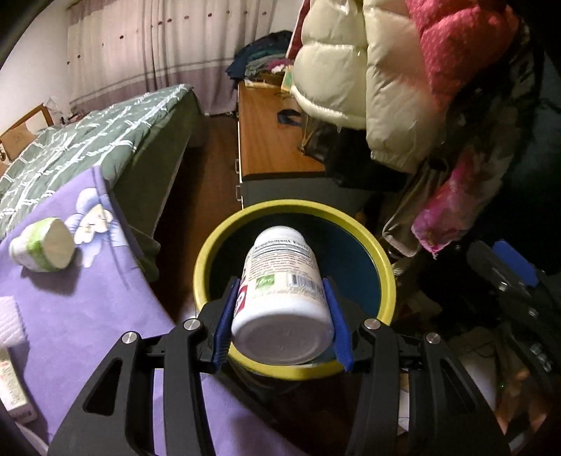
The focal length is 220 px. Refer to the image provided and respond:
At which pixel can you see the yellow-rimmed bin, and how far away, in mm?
(210, 253), 244 mm

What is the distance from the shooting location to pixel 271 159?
625 mm

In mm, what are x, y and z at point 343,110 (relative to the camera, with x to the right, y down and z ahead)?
(96, -178, 273)

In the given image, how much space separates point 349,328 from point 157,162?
1116 millimetres

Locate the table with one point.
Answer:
(88, 316)

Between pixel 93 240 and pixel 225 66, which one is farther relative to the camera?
pixel 225 66

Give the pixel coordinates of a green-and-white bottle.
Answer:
(42, 249)

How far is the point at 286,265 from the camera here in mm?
102

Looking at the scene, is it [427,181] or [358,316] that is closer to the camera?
[358,316]

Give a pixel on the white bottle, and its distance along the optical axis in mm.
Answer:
(281, 302), 79 mm

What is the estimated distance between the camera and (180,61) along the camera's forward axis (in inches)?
70.86

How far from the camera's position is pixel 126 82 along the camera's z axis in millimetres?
1743

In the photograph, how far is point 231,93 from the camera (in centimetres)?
224.0

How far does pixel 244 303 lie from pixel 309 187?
0.559 metres

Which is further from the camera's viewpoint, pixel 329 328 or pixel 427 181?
pixel 427 181

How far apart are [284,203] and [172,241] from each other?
1.035 metres

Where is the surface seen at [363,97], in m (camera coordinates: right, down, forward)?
(0.118, -0.184, 0.239)

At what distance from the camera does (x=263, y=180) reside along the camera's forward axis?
0.576 meters

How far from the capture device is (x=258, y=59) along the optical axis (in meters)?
1.536

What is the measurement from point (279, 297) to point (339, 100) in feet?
0.970

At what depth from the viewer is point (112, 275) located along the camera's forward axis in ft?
0.516
